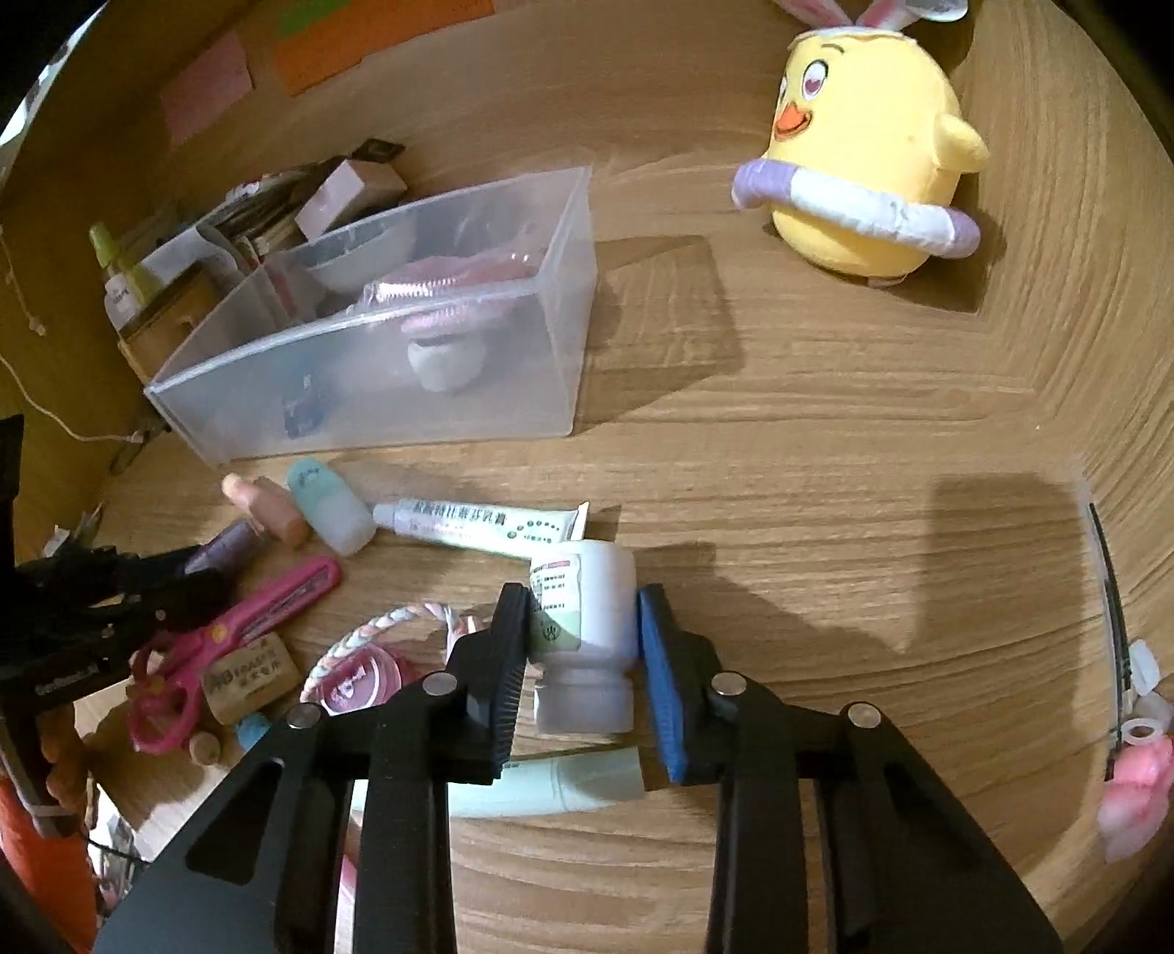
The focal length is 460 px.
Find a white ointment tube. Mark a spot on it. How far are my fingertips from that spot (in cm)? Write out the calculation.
Where the fingertips would meet: at (582, 614), depth ~ 12.9 cm
White ointment tube: at (478, 524), depth ~ 15.1 cm
Forward = object depth - fingertip depth = 15.1 - 12.9 = 2.2 cm
Right of the fingertips ~ -3.5 cm
Down from the fingertips ~ -2.5 cm
Total distance = sqrt(forward**2 + right**2 + down**2) = sqrt(2.2**2 + (-3.5)**2 + (-2.5)**2) = 4.8 cm
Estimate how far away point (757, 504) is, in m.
0.150
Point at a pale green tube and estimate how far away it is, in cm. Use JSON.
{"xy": [544, 788], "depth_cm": 9.5}
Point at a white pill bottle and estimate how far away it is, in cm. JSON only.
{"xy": [588, 632], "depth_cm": 10.1}
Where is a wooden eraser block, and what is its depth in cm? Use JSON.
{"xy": [246, 678], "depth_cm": 11.9}
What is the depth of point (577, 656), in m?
0.099
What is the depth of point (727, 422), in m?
0.176
